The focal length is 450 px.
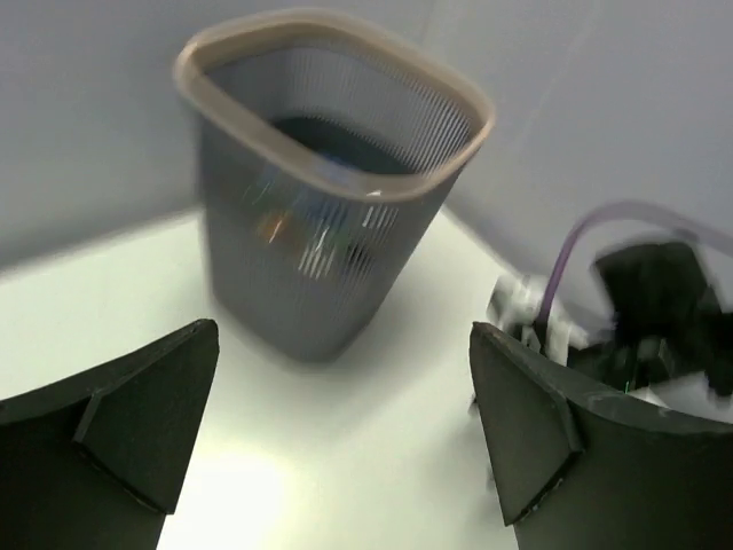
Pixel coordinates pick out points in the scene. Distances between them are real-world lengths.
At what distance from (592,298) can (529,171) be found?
0.755 feet

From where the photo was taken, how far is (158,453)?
107mm

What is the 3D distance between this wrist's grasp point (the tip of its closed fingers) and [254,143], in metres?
0.206

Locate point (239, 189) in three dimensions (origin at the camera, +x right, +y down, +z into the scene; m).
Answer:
(-0.093, -0.070, 0.353)

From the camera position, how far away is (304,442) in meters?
0.491

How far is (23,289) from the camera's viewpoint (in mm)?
524

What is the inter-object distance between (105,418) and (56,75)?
491 mm

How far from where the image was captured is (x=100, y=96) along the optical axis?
0.481 meters

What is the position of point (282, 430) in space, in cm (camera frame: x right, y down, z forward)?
(-8.3, 16.6, 49.3)

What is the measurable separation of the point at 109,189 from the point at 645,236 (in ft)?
2.384

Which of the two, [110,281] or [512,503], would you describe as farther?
[110,281]

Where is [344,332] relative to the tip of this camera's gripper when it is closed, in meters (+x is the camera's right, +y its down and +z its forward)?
(-0.010, 0.042, 0.348)

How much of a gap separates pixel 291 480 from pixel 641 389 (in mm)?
338

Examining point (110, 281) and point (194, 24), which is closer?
point (194, 24)

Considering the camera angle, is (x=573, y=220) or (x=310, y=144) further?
(x=573, y=220)

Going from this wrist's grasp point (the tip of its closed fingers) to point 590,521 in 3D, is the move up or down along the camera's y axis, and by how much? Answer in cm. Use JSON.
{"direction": "down", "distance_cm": 2.3}

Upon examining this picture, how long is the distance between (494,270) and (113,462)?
712 mm

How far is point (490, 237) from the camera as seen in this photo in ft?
2.632

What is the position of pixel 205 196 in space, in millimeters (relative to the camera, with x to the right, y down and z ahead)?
(-134, -73, 396)

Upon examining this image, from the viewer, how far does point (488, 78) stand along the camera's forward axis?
707 mm

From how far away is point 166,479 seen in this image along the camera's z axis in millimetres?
112

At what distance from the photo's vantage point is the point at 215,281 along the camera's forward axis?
49.2 centimetres

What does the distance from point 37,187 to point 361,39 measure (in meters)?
0.398

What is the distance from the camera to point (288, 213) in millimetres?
339

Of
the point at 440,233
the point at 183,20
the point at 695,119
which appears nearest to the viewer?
the point at 183,20

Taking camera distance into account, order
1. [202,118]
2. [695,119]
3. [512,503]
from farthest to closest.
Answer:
[695,119] > [202,118] > [512,503]

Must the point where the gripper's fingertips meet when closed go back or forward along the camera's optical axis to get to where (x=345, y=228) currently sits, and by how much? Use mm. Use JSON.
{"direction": "forward", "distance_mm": 186}
